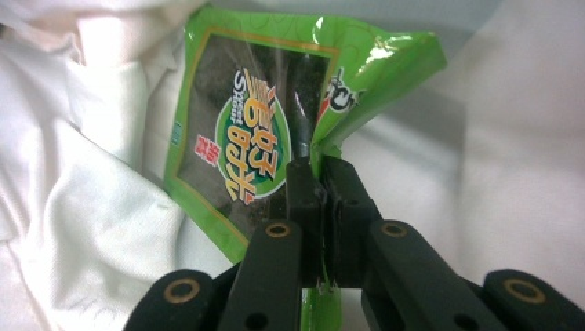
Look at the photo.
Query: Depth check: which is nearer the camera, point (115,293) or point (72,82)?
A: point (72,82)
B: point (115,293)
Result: B: point (115,293)
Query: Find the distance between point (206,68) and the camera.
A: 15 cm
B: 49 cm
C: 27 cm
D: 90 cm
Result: A: 15 cm
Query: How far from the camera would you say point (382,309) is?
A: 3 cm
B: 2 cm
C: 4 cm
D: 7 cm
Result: D: 7 cm
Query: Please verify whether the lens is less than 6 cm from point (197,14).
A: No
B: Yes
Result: A: No
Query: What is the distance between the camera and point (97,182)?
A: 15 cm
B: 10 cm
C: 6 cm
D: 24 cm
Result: A: 15 cm
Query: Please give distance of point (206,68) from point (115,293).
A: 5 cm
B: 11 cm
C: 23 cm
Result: B: 11 cm
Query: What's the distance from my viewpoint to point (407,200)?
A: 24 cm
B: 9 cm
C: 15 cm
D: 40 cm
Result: C: 15 cm
